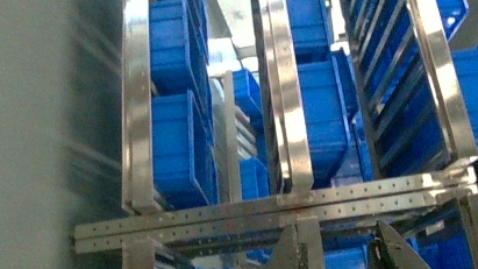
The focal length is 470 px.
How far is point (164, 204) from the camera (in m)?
1.75
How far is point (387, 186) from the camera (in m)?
1.62
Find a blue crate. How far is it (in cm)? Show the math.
Location: (305, 2)
Endpoints: (289, 22), (326, 15)
Size in the image = √((326 − 289)² + (22 − 15)²) = 38 px
True size ≈ 14.3 cm
Depth = focal length × true size / size in the image = 470 × 14.3 / 38 = 176.9 cm
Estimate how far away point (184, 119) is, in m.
1.71
